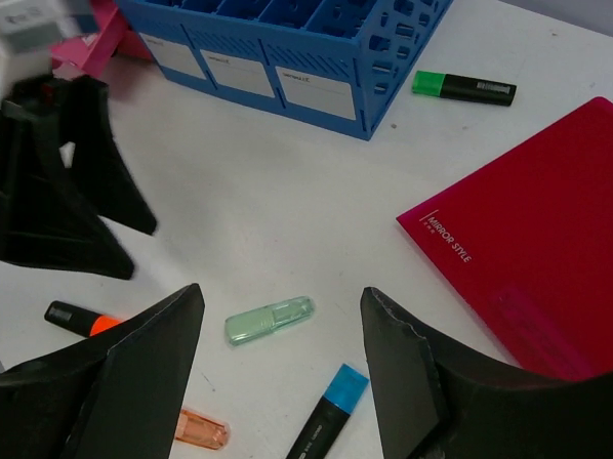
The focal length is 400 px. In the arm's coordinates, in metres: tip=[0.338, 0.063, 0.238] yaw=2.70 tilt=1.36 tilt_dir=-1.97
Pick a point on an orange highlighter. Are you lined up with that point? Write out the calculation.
Orange highlighter: at (197, 429)
Spot straight below the gripper: (344, 384)
Gap right in the picture ≈ -0.128 m
Gap up in the picture ≈ -0.034 m
Picture right, in the arm's axes = (cos(yaw), sin(yaw)) = (cos(2.70), sin(2.70)) = (-0.904, 0.427)
Picture up, in the arm's axes = (-sin(yaw), cos(yaw)) = (-0.427, -0.904)
Move = gap right * picture right + gap up * picture up = -0.128 * (-0.904, 0.427) + (-0.034) * (-0.427, -0.904) = (0.130, -0.024) m
Goal = tip + move = (0.338, 0.063) + (0.130, -0.024) = (0.468, 0.039) m
Length of the move = sqrt(0.130^2 + (-0.024)^2) = 0.132 m
Lined up (within 0.02 m)? 0.132 >= 0.02, so no
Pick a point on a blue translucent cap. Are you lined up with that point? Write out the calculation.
Blue translucent cap: at (344, 391)
Spot straight below the gripper: (344, 384)
Gap right in the picture ≈ 0.000 m
Gap up in the picture ≈ -0.005 m
Picture right, in the arm's axes = (cos(yaw), sin(yaw)) = (cos(2.70), sin(2.70)) = (-0.904, 0.427)
Picture up, in the arm's axes = (-sin(yaw), cos(yaw)) = (-0.427, -0.904)
Move = gap right * picture right + gap up * picture up = 0.000 * (-0.904, 0.427) + (-0.005) * (-0.427, -0.904) = (0.002, 0.005) m
Goal = tip + move = (0.338, 0.063) + (0.002, 0.005) = (0.340, 0.068) m
Length of the move = sqrt(0.002^2 + 0.005^2) = 0.005 m
Lined up (within 0.02 m)? 0.005 < 0.02, so yes
